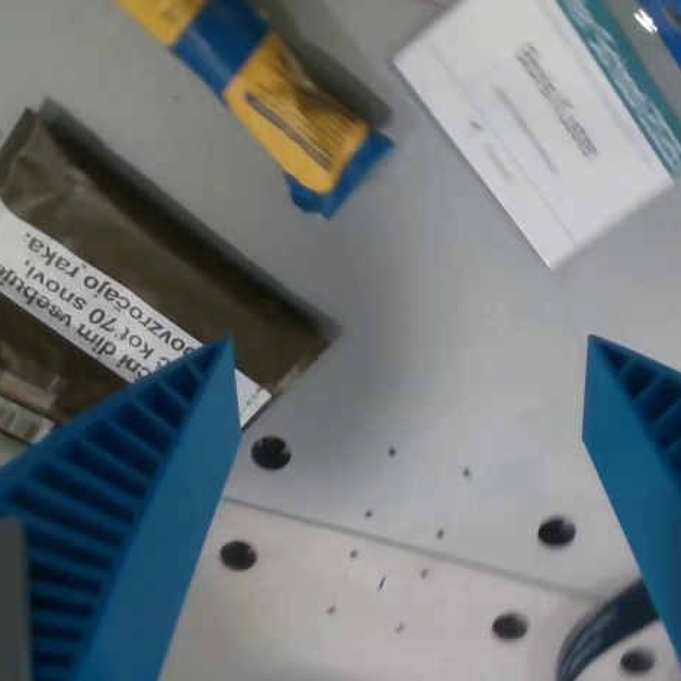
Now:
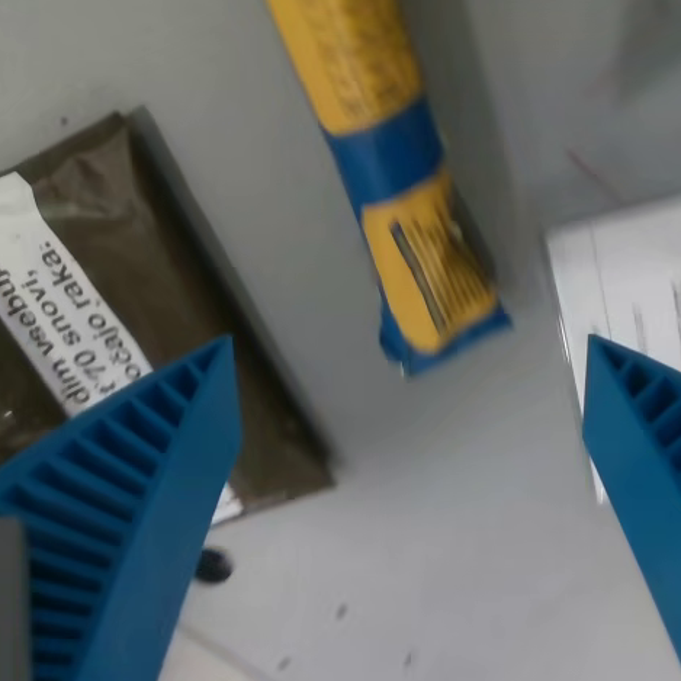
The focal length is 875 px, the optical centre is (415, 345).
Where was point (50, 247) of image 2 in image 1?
[30, 236]
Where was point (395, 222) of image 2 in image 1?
[247, 93]
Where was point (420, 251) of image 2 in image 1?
[277, 109]
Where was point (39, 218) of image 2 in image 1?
[13, 217]
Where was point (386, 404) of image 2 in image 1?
[340, 259]
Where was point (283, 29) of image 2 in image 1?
out of view
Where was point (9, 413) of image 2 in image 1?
[57, 379]
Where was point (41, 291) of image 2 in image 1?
[40, 274]
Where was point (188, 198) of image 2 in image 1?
[111, 155]
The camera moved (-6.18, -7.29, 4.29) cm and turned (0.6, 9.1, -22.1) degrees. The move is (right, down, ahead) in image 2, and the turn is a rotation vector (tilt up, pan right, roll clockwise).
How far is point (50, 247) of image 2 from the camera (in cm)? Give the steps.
Match in image 1: (30, 236)
Lens distortion: small
With the camera's turn undone = (30, 236) rotated by (-0.6, -9.1, 22.1) degrees = (-69, 61)
Shift in y = 61 − 247 = -186 px
Pixels from centre = 61 − 345 = -284 px
Depth = (focal length × move down − pixels from centre × move ahead) ÷ shift = (875 × (-7.29) − (-284) × 4.29) ÷ (-186) = (-6378.75 − (-1218.36)) ÷ (-186) = -5160.39 ÷ (-186) = 27.7 cm
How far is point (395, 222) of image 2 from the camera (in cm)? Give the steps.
Match in image 1: (247, 93)
Lens distortion: small
With the camera's turn undone = (247, 93) rotated by (-0.6, -9.1, 22.1) degrees = (213, 21)
Shift in y = 21 − 222 = -201 px
Pixels from centre = 21 − 345 = -324 px
Depth = (focal length × move down − pixels from centre × move ahead) ÷ shift = (875 × (-7.29) − (-324) × 4.29) ÷ (-201) = (-6378.75 − (-1389.96)) ÷ (-201) = -4988.79 ÷ (-201) = 24.8 cm
